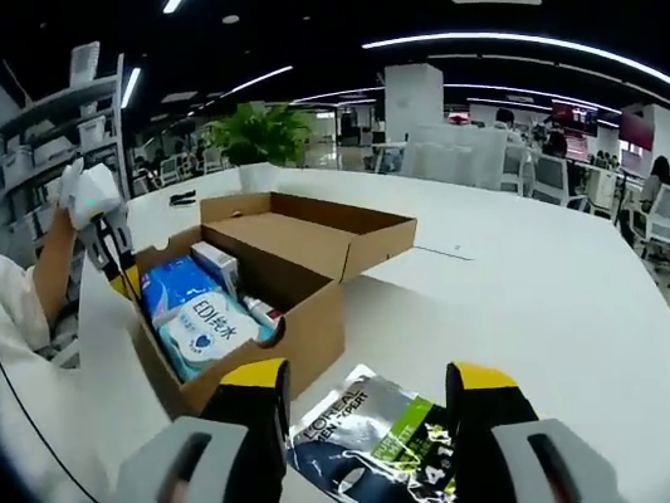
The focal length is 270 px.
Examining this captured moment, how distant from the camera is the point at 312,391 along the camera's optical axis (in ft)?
0.73

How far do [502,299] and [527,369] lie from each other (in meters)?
0.13

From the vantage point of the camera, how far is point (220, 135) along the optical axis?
0.76 metres

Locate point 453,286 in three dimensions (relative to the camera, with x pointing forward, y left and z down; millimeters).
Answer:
(355, -171, 51)

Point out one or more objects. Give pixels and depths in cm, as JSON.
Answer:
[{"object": "box", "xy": [313, 328], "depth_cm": 21.0}, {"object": "potted plant", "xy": [263, 133], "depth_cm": 74.0}, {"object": "white table", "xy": [539, 303], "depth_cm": 28.5}]

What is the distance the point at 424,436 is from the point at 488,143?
1094 mm

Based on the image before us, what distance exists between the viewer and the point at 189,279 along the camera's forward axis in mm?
301

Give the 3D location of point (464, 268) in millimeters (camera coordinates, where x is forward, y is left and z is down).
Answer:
(393, -210, 29)

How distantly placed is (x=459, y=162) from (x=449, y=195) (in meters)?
0.31

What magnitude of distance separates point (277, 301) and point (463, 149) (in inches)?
40.78

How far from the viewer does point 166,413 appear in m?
0.19

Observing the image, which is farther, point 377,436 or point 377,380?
point 377,380

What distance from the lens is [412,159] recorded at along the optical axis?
1.14 metres

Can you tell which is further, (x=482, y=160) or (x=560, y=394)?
(x=482, y=160)

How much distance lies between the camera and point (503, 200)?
735 mm

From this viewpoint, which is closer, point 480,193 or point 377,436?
point 377,436

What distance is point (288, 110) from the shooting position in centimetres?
75.9

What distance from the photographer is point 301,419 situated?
189 millimetres
